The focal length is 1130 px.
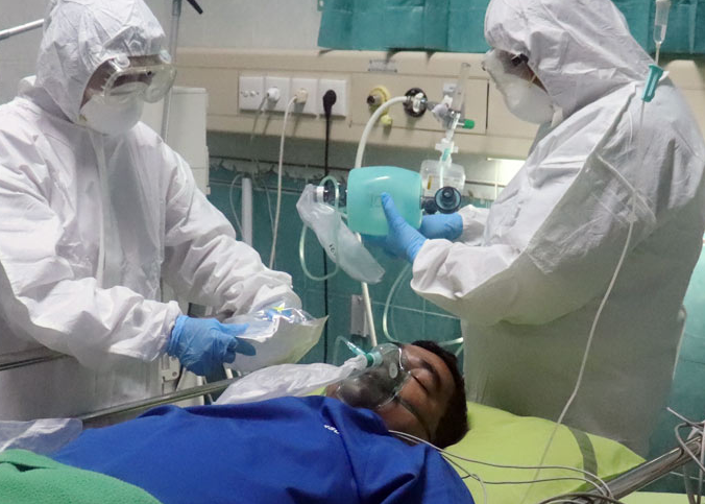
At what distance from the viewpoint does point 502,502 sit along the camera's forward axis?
6.83 feet

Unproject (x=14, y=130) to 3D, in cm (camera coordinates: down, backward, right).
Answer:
(-26, -234, -71)

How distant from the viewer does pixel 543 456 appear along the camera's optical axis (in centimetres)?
217

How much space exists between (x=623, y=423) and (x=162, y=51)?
128 centimetres

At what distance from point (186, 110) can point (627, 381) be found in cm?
143

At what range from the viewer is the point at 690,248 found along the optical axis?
7.88ft

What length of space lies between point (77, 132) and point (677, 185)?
126 cm

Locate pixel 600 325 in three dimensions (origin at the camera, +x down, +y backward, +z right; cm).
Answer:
(15, -241, 51)

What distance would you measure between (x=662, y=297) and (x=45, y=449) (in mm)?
1294

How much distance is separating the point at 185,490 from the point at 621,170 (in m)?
1.12

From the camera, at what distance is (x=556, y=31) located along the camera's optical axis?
2336 mm

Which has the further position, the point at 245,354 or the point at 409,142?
the point at 409,142

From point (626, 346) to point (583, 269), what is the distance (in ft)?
0.78

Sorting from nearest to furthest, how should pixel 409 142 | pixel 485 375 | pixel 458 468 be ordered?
1. pixel 458 468
2. pixel 485 375
3. pixel 409 142

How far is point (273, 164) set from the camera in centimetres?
377

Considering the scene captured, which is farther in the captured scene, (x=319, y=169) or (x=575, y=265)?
(x=319, y=169)

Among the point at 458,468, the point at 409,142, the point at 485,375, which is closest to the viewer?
the point at 458,468

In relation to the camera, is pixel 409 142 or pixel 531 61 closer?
pixel 531 61

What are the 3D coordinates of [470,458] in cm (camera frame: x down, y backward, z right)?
(40, -219, 23)

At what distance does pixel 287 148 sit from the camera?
12.2 ft

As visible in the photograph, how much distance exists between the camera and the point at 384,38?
330cm

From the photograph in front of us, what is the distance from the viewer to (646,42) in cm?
281

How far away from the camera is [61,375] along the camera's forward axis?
2399 millimetres
